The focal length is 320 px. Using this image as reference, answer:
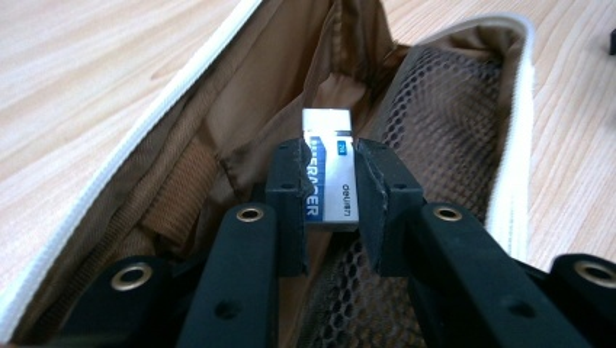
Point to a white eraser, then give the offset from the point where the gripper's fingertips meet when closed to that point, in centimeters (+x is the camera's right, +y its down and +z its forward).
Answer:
(330, 164), offset (-0.2, -0.5, 0.0)

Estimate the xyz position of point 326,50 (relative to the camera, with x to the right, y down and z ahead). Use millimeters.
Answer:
(10, -71, 179)

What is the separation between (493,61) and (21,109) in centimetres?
26.1

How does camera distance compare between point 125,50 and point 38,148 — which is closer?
point 38,148

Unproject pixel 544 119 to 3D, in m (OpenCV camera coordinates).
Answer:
(0.164, -0.038, 0.218)

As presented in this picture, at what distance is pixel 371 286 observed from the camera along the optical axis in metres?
0.098

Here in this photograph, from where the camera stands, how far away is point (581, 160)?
0.204 meters

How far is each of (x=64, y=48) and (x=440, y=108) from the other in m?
0.241

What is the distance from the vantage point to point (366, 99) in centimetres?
20.6

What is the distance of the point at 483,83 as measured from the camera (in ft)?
0.458

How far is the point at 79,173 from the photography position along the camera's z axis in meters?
0.171

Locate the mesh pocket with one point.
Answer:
(449, 131)

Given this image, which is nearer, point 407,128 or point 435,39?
point 407,128

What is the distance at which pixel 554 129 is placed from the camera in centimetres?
21.4

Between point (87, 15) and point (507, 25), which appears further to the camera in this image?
point (87, 15)

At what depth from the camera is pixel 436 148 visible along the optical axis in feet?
0.415

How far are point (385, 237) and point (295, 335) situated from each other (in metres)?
0.047

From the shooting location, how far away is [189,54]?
218 millimetres

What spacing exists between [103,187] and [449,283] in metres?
0.070
